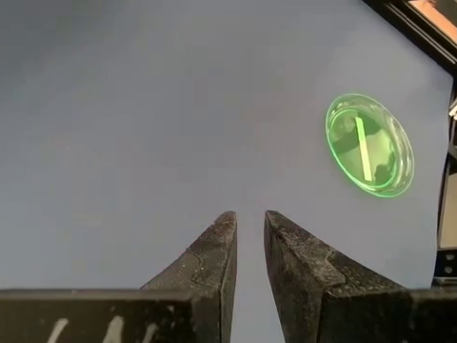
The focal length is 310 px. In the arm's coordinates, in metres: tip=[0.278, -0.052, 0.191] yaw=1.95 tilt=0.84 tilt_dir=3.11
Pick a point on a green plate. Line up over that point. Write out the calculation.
Green plate: pixel (368, 142)
Spot straight below the gripper: (152, 274)
Gap right in the image ≈ 0.281 m
Gap up in the image ≈ 0.184 m
Image right, in the arm's axes = (cos(yaw), sin(yaw)) = (cos(1.95), sin(1.95)) = (-0.370, 0.929)
Image up, in the arm's axes = (-sin(yaw), cos(yaw)) = (-0.929, -0.370)
Move = gap right × image right + gap up × image up = 0.281 × (-0.370, 0.929) + 0.184 × (-0.929, -0.370) = (-0.275, 0.193) m
Goal = tip + move = (0.278, -0.052) + (-0.275, 0.193) = (0.003, 0.141) m
Length of the move = √((-0.275)² + 0.193²) = 0.336 m
Already lined up (within 0.02 m)? 0.336 ≥ 0.02, so no
